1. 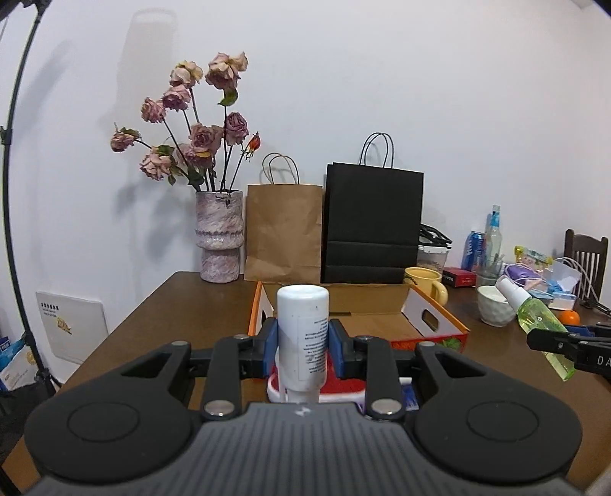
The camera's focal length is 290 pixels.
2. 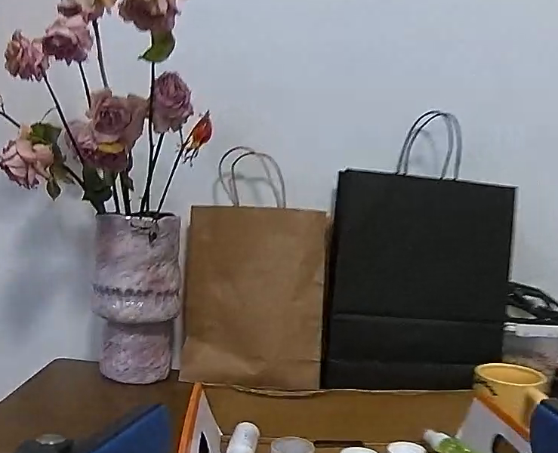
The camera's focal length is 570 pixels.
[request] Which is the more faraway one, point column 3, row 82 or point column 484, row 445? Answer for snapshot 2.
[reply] point column 3, row 82
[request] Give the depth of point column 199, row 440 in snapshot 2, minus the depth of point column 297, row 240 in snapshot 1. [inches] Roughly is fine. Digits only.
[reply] -10
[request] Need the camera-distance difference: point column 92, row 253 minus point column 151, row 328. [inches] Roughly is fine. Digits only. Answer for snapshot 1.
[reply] 13
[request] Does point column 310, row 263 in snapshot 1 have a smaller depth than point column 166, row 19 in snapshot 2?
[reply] No
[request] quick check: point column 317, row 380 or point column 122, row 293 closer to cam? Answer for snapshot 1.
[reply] point column 317, row 380
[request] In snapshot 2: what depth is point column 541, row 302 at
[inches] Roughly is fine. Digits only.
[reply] 32
